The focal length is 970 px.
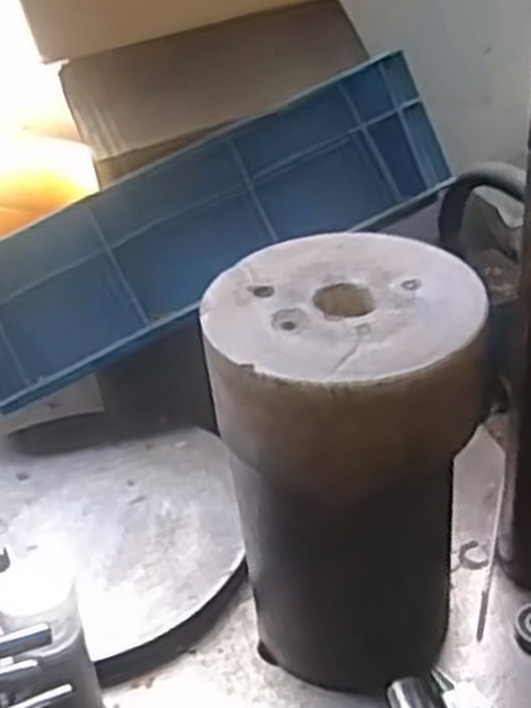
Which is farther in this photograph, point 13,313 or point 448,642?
point 13,313

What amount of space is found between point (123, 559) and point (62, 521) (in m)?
0.064

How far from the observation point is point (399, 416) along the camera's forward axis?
0.462m

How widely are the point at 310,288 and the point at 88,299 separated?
0.299 metres

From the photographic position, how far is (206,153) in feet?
2.531

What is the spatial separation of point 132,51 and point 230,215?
6.04 inches

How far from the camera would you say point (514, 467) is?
0.627 metres

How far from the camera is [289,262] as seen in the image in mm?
544

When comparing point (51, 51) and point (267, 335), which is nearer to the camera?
point (267, 335)

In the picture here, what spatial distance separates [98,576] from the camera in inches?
26.78

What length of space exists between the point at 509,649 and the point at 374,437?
23.5 centimetres

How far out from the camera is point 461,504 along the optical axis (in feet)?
2.420

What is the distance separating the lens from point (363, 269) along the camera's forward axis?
53.2 cm

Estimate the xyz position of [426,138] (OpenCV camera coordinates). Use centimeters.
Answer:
(13.3, -17.4, 80.3)

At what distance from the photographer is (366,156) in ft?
2.570

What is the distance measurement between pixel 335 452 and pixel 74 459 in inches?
14.25

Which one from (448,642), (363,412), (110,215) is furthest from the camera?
(110,215)

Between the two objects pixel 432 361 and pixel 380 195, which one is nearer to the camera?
pixel 432 361

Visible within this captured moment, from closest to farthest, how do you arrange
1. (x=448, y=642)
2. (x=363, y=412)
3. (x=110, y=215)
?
(x=363, y=412) < (x=448, y=642) < (x=110, y=215)

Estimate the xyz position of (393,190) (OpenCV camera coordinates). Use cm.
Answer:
(10.5, -13.0, 79.1)

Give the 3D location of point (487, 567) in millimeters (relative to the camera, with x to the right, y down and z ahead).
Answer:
(158, 152, 667)

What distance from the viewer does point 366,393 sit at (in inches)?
17.77

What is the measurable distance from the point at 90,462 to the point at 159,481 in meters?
0.061
